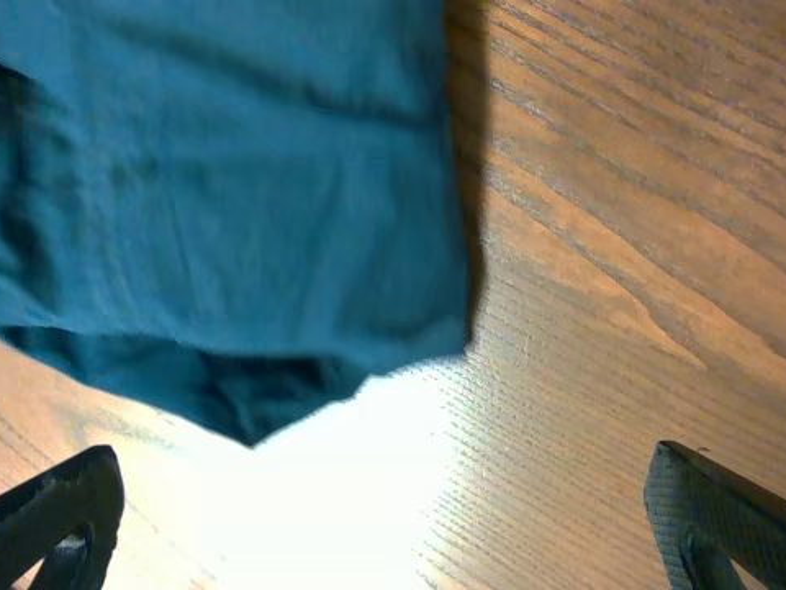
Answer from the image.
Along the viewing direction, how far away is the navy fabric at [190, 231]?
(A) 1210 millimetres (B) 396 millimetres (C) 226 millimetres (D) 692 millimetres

C

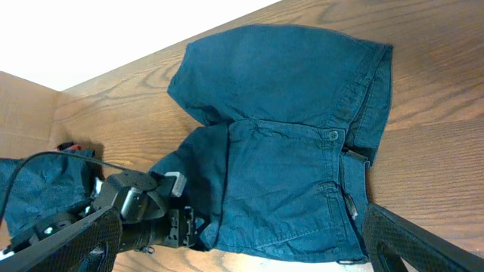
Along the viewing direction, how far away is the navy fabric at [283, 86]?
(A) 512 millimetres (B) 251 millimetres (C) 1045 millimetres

A

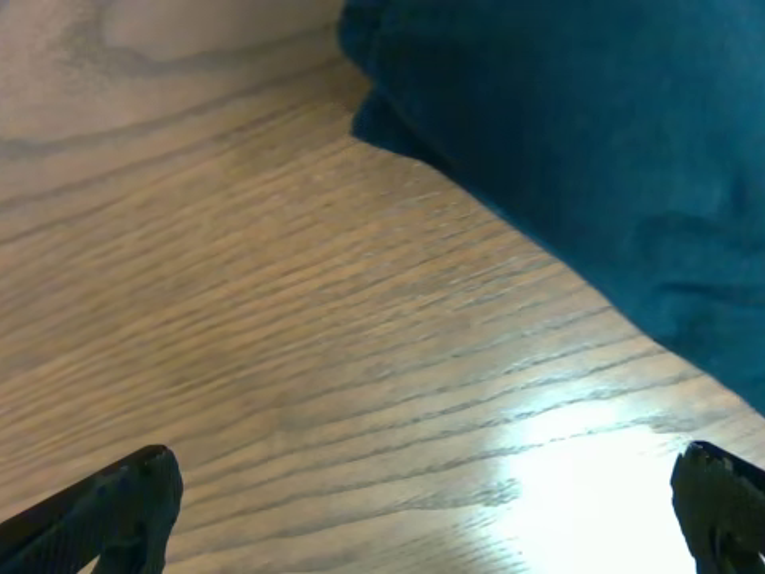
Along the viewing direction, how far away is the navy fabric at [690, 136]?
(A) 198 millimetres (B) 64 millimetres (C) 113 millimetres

A

